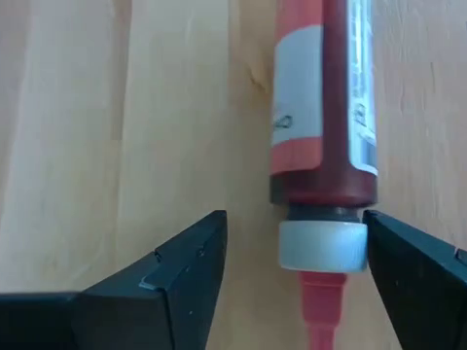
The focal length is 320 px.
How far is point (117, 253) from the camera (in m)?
0.118
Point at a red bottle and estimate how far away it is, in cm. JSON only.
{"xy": [324, 140], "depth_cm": 9.1}
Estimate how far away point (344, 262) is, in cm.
8.5
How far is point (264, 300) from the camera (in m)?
0.113
